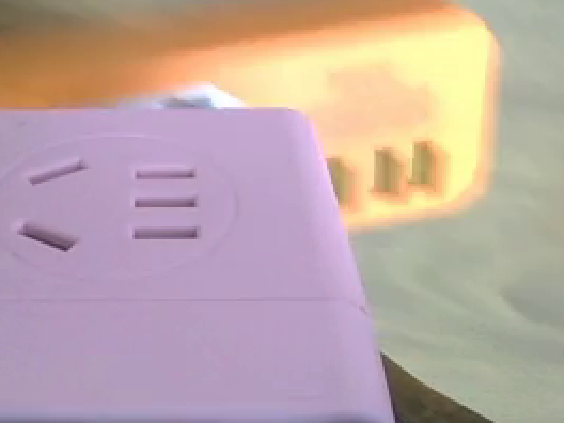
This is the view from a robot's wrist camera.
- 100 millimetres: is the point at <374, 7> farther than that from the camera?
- yes
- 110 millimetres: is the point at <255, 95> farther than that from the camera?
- yes
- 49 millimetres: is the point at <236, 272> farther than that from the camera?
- yes
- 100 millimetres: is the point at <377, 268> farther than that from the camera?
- yes
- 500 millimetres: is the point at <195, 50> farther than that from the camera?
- no
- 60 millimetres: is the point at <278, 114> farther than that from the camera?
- yes
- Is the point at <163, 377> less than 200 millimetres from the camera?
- yes
